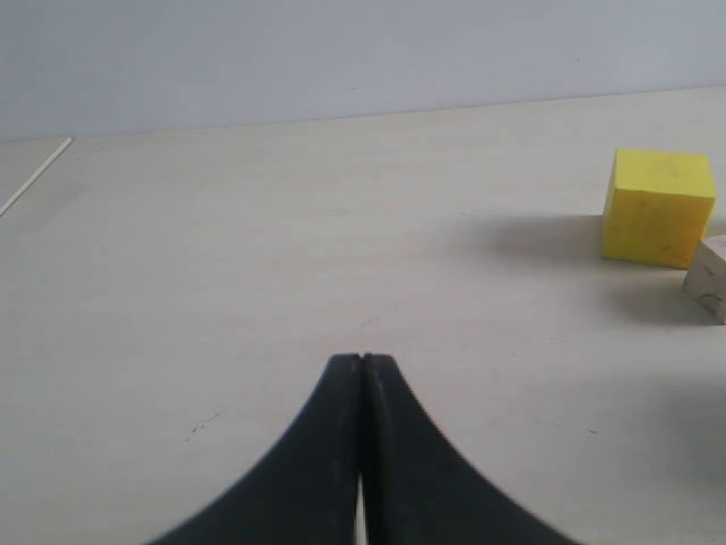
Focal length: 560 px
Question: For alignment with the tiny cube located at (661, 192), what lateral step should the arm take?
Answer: Maybe 19.5 centimetres to the right.

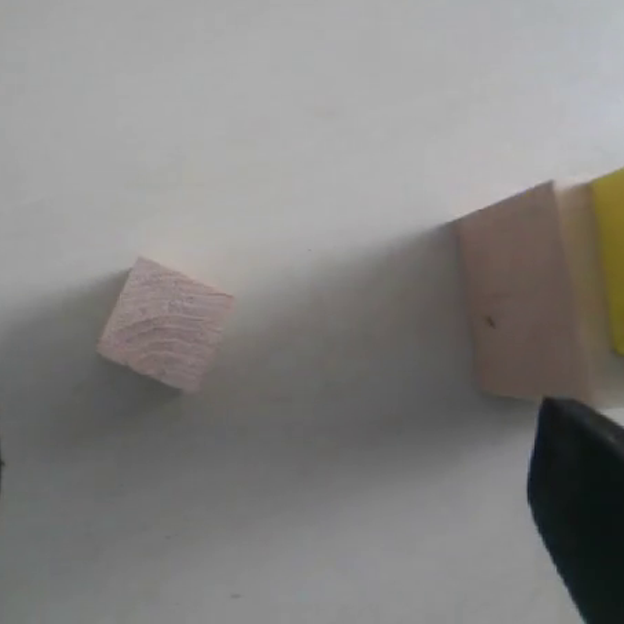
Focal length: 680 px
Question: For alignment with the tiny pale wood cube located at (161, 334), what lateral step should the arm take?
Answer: Maybe 3.9 centimetres to the left.

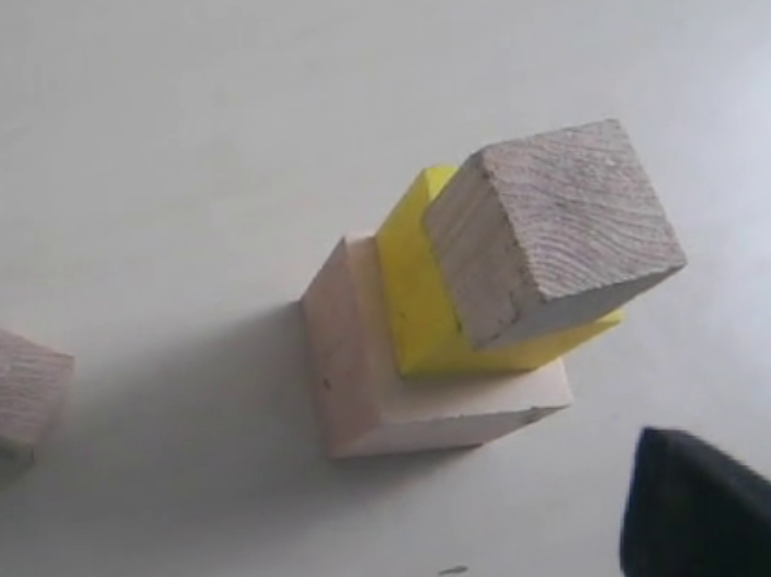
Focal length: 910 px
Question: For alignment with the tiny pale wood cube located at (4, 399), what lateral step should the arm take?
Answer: Maybe 10.3 centimetres to the left.

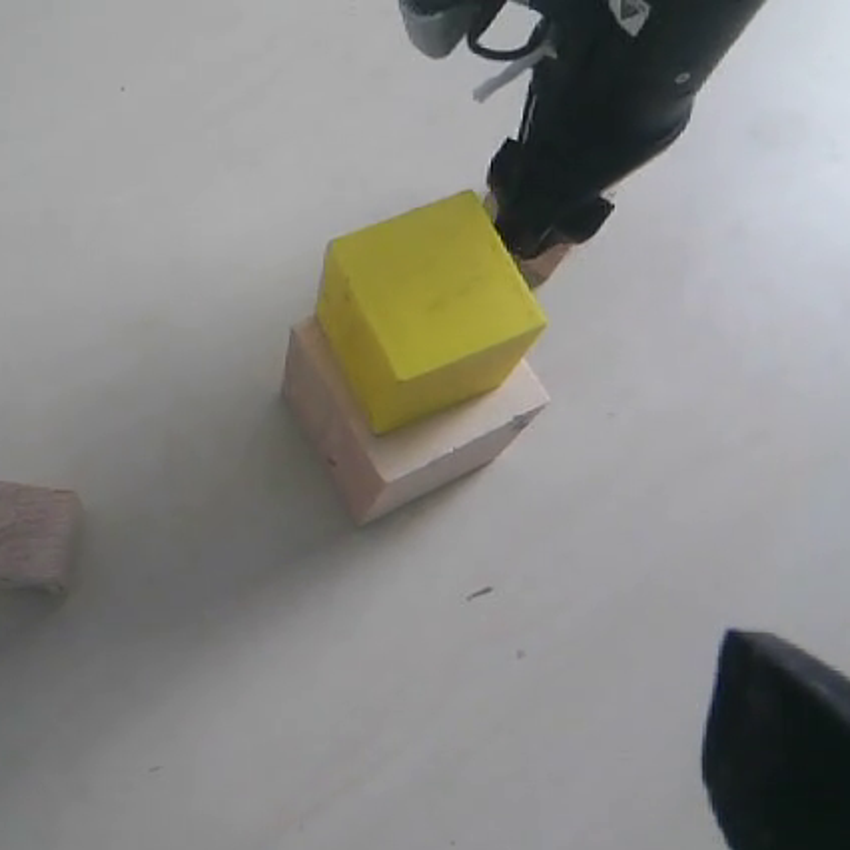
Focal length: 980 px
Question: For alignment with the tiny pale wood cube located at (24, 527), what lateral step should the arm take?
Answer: Maybe 12.5 centimetres to the left.

